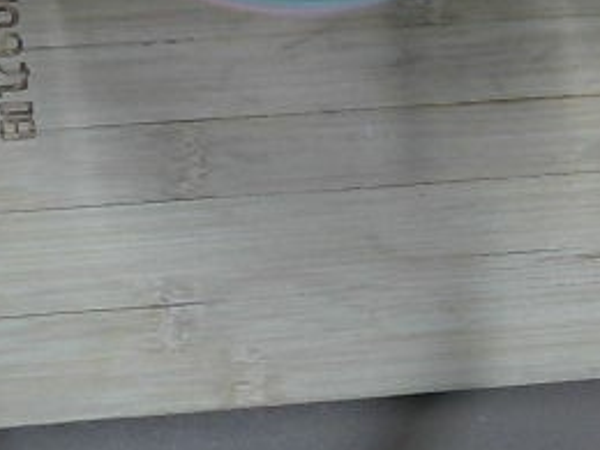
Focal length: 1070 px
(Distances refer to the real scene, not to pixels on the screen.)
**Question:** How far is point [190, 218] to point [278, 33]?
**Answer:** 0.058 m

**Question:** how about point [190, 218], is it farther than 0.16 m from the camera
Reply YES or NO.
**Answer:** YES

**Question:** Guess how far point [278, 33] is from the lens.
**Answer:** 0.302 m

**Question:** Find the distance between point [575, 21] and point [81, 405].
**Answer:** 0.181 m

